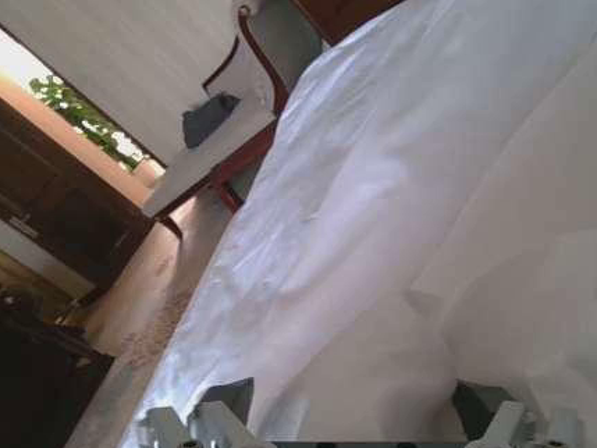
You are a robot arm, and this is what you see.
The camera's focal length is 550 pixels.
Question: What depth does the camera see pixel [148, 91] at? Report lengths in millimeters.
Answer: 4118 millimeters

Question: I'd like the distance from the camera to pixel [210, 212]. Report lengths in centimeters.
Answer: 393.6 centimeters

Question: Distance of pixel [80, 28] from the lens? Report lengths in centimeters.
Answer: 391.6 centimeters

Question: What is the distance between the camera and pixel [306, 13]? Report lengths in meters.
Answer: 2.942 meters

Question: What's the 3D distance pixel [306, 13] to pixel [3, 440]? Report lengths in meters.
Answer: 2.787 meters

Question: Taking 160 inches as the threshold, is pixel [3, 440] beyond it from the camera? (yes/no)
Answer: No

